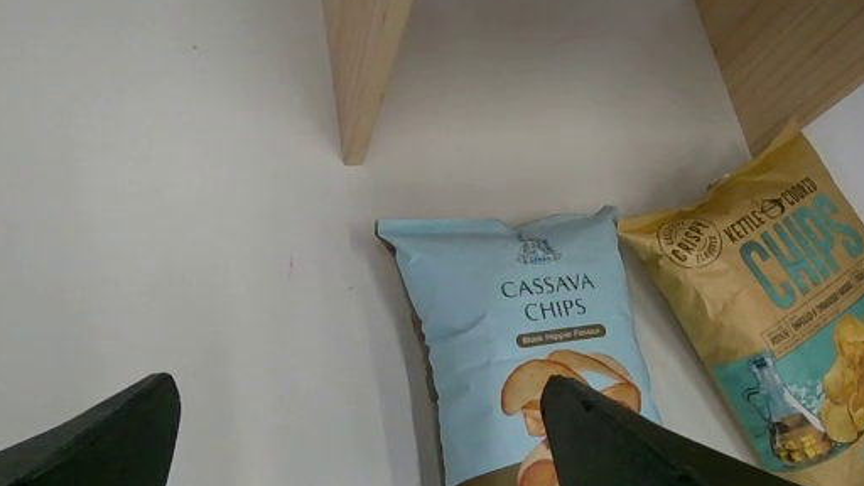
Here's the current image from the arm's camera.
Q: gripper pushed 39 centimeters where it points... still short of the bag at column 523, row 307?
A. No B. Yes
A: A. No
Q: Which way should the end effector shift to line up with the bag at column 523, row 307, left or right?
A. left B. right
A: B. right
